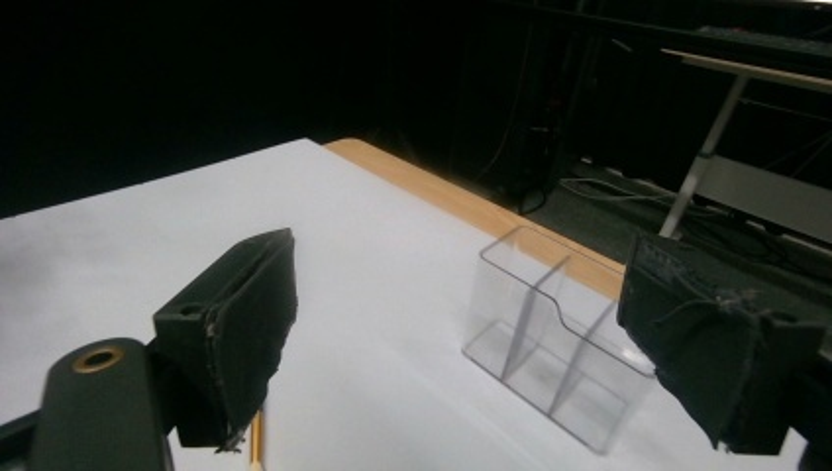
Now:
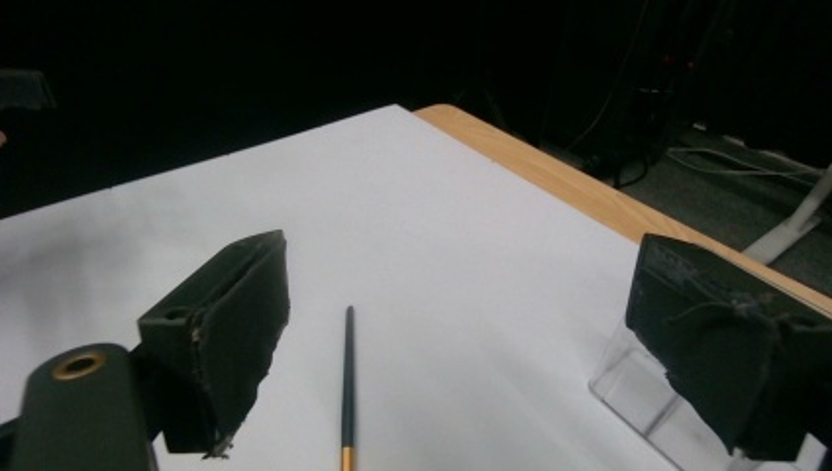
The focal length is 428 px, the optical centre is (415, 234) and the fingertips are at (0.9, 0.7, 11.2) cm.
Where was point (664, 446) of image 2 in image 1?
[518, 388]
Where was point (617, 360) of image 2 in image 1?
[484, 328]
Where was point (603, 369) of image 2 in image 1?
[473, 336]
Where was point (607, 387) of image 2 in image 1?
[477, 350]
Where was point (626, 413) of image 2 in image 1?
[490, 367]
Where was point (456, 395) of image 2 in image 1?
[356, 369]
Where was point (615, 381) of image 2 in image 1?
[483, 345]
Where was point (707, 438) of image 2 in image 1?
[549, 378]
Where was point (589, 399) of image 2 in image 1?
[462, 359]
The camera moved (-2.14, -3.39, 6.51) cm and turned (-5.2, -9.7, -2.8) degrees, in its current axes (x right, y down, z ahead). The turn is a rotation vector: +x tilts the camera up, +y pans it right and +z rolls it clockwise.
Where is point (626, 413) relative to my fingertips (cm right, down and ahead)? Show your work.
In image 1: (490, 367)
Lens distortion: small
Corrected for the turn = (490, 367) rotated by (5.2, 9.7, 2.8) degrees = (559, 336)
Shift in y = 336 - 413 = -77 px
Pixels from centre = 336 - 234 = 102 px
Depth = (focal length * move down - pixels from centre * move ahead) / shift = (428 * (-3.39) - 102 * 6.51) / (-77) = (-1450.92 - 664.02) / (-77) = -2114.94 / (-77) = 27.5 cm
Right of the camera ≈ 13.8 cm
Down from the camera ≈ 11.5 cm
From the fingertips = (right, down, depth) - fingertips = (13.8, 11.5, 27.5) - (0.9, 0.7, 11.2) = (12.9, 10.8, 16.3) cm
Between the fingers? no
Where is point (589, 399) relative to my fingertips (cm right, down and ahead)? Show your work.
In image 1: (462, 359)
Lens distortion: small
Corrected for the turn = (462, 359) rotated by (5.2, 9.7, 2.8) degrees = (530, 325)
Shift in y = 325 - 399 = -74 px
Pixels from centre = 325 - 234 = 91 px
Depth = (focal length * move down - pixels from centre * move ahead) / shift = (428 * (-3.39) - 91 * 6.51) / (-74) = (-1450.92 - 592.41) / (-74) = -2043.33 / (-74) = 27.6 cm
Right of the camera = (x - centre x) * depth / focal length = (589 - 415) * 27.6 / 428 = 11.2 cm
Down from the camera = (y - centre y) * depth / focal length = (399 - 234) * 27.6 / 428 = 10.6 cm
From the fingertips = (right, down, depth) - fingertips = (11.2, 10.6, 27.6) - (0.9, 0.7, 11.2) = (10.3, 9.9, 16.4) cm
Between the fingers? no
